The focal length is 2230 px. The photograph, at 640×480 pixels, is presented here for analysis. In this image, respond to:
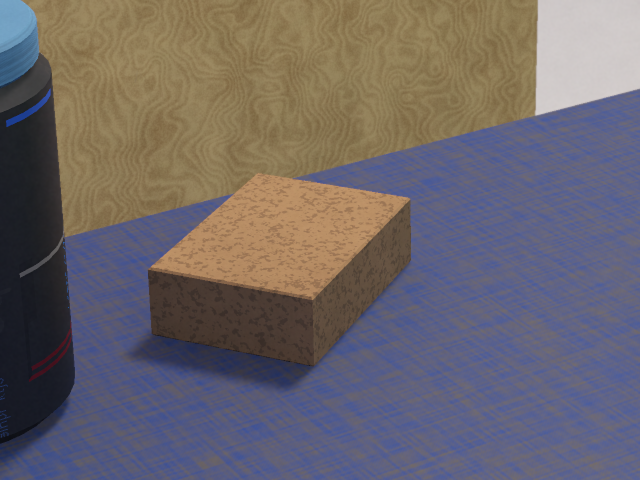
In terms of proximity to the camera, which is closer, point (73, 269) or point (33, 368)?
point (33, 368)

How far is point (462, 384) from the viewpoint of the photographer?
79.8cm

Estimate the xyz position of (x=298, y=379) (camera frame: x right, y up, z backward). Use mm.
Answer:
(-8, -50, -804)

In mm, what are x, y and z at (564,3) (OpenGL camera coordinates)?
(333, 322, -3042)

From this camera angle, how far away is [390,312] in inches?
33.45

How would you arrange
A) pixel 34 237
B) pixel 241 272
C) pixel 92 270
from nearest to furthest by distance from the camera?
pixel 34 237, pixel 241 272, pixel 92 270

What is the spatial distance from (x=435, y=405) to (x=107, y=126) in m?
0.464

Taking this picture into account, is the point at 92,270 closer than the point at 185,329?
No

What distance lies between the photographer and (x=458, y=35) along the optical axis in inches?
51.42

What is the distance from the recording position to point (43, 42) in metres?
1.166

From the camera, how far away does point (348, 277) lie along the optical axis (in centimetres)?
82.8

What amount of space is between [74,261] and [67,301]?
11.9 centimetres

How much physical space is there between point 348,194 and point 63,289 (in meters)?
0.152

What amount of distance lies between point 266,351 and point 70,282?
0.336ft

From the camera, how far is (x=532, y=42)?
1337 millimetres

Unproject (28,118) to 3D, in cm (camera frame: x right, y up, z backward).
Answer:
(-9.5, 4.0, -72.7)

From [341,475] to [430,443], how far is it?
0.119 ft

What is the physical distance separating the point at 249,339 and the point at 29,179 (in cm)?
12.3

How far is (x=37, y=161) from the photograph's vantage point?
0.737 m

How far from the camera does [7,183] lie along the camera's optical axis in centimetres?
72.6

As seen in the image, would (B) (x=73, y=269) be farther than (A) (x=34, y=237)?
Yes

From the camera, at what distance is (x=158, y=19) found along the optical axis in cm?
119.7

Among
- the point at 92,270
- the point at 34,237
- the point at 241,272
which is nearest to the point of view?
the point at 34,237
